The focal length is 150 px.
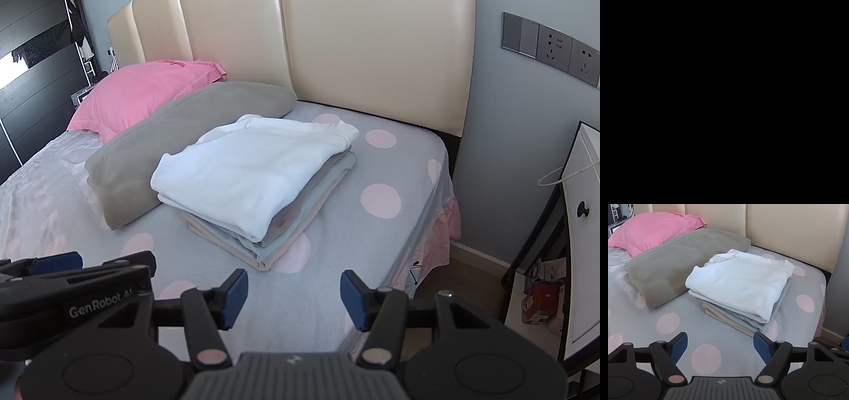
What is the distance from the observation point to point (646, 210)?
43.28 inches

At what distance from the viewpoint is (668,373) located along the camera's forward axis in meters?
0.064

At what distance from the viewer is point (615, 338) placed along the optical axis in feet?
1.129

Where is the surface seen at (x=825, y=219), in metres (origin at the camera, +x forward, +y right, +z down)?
(0.463, 0.405, -0.334)

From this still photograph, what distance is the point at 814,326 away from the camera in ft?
1.293

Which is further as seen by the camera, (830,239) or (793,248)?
(793,248)

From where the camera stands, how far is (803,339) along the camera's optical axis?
1.179 feet

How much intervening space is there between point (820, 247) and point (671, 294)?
2.075 ft

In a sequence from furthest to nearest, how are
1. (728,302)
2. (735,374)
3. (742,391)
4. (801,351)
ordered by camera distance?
(728,302) > (735,374) > (801,351) > (742,391)

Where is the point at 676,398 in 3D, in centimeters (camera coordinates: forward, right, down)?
(4.8, -2.0, 3.8)

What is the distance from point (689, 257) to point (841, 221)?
64.4 cm

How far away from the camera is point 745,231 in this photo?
0.740m

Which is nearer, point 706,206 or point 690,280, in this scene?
point 690,280

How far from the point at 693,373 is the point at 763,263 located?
1.136ft

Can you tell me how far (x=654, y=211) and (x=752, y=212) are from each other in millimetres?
944

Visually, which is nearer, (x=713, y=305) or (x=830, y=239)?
(x=713, y=305)

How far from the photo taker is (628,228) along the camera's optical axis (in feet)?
2.446

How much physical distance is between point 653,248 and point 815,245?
2.323ft

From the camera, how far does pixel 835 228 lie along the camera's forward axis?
1.505 feet

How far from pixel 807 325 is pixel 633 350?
1.392ft

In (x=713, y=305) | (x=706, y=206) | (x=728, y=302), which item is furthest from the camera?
(x=706, y=206)

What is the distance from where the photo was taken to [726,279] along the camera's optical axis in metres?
0.368

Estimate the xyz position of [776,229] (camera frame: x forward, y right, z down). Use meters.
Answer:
(0.634, 0.230, -0.338)
